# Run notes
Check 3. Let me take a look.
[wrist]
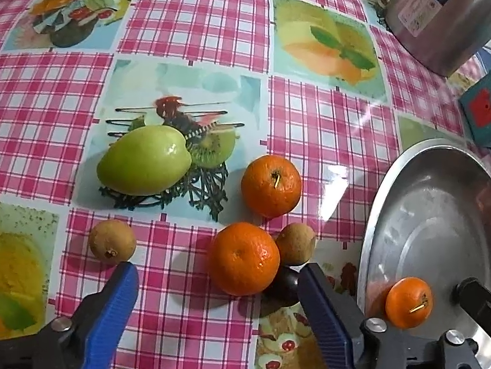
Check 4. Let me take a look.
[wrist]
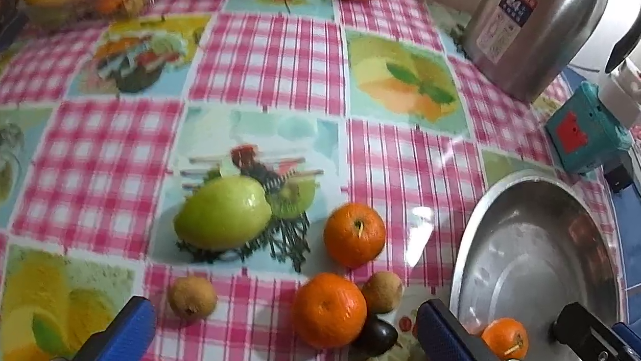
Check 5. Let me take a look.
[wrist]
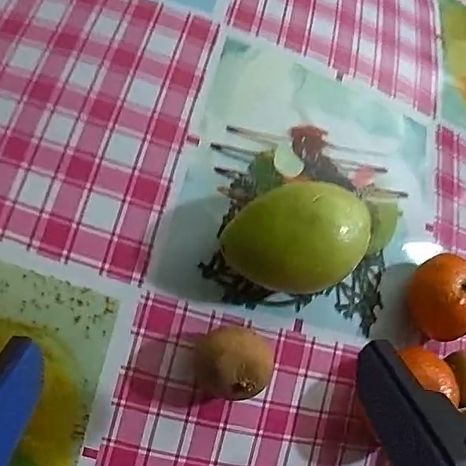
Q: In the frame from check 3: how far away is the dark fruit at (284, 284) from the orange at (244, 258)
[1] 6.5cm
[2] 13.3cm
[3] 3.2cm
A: [3]
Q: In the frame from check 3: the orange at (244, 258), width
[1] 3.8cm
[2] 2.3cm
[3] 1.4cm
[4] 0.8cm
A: [1]
